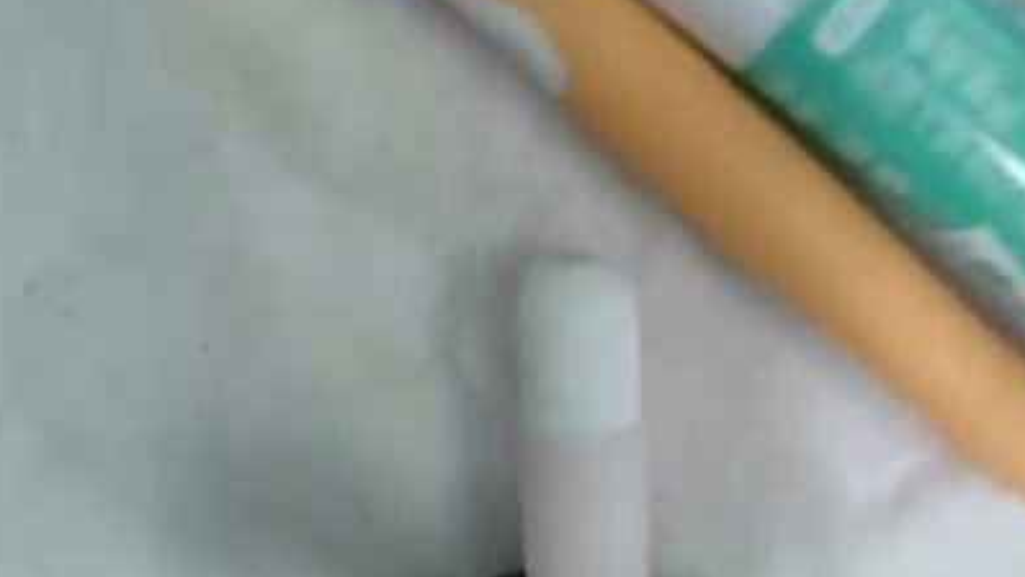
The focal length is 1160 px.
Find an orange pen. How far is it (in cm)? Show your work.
Pixel: (732, 155)
Edges: (661, 197), (748, 99)
Size in the image = sqrt((748 - 661)^2 + (197 - 99)^2) = 131 px
Physical size ≈ 1.1 cm
Depth = focal length * physical size / size in the image = 1160 * 1.1 / 131 = 9.7 cm
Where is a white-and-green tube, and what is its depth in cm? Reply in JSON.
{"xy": [985, 78], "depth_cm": 9.4}
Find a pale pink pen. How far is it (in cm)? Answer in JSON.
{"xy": [578, 436], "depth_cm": 11.2}
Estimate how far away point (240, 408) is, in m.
0.12
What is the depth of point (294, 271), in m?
0.11
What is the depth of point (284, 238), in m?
0.11
